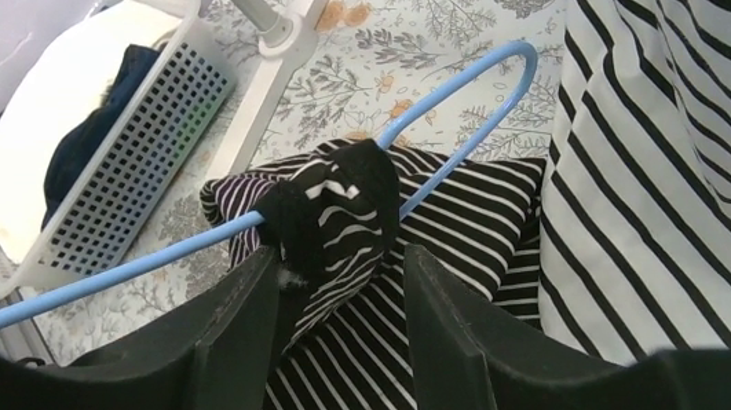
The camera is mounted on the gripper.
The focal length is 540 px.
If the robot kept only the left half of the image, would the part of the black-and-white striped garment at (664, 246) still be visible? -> No
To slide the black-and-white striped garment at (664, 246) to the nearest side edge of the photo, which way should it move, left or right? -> Right
